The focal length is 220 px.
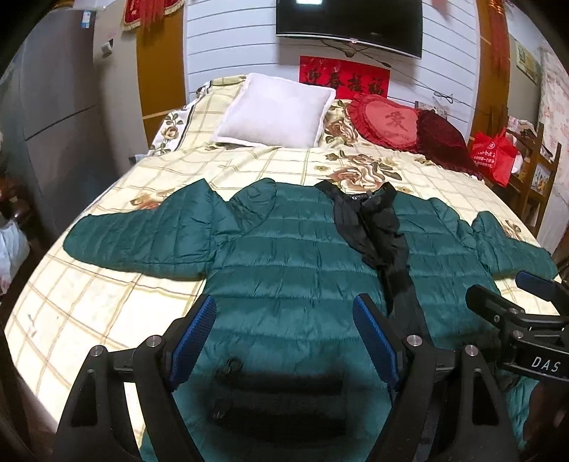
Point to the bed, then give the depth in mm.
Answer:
[107, 306], 228 mm

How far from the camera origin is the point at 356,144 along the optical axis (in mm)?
914

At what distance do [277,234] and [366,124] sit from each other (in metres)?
0.939

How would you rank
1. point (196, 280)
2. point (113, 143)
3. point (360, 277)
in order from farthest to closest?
point (113, 143) > point (196, 280) > point (360, 277)

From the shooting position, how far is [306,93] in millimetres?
738

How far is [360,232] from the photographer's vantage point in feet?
1.045

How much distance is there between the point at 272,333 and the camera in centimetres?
19.7

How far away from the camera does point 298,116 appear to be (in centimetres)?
72.2

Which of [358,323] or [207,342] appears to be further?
[207,342]

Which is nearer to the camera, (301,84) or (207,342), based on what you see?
(207,342)

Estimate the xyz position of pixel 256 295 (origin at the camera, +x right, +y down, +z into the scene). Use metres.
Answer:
(-0.031, 0.061, 0.230)

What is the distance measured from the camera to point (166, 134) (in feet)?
2.542

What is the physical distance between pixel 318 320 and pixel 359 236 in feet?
0.508

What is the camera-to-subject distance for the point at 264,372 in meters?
0.166

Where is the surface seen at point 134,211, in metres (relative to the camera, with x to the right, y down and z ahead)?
(-0.311, -0.056, 0.373)

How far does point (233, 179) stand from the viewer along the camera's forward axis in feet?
1.682

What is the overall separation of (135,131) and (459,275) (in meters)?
1.702

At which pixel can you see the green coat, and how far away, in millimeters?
(291, 270), 257 millimeters

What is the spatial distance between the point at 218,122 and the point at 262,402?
3.073 ft
